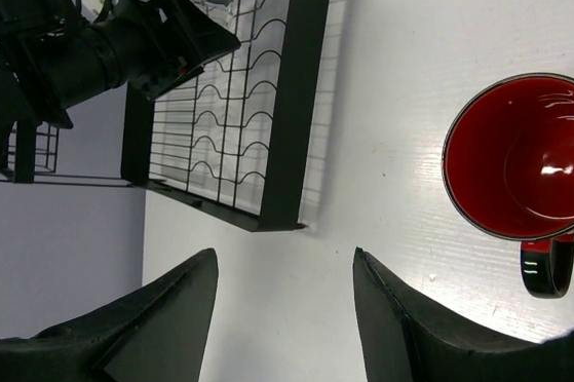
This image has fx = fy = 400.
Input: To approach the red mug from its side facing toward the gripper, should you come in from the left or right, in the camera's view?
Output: Left
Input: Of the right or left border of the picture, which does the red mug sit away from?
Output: Left
